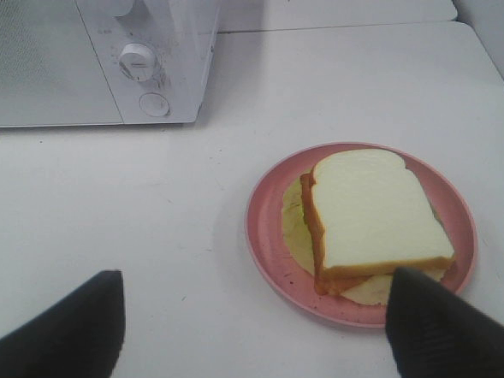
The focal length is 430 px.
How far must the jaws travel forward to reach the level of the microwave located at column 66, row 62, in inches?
The approach-axis offset between the TCP and the microwave located at column 66, row 62 is 15.5 inches.
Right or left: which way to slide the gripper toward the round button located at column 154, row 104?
Measured against the claw, the round button located at column 154, row 104 lies left.
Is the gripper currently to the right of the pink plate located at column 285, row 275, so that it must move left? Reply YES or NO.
NO
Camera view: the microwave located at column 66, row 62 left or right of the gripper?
The microwave located at column 66, row 62 is positioned to the gripper's left.
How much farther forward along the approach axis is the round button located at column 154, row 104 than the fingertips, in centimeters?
The fingertips would come level with the round button located at column 154, row 104 after a forward move of 41.3 centimeters.
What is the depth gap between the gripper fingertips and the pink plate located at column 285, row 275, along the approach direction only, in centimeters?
The along-axis distance from the fingertips to the pink plate located at column 285, row 275 works out to 23.9 centimeters.
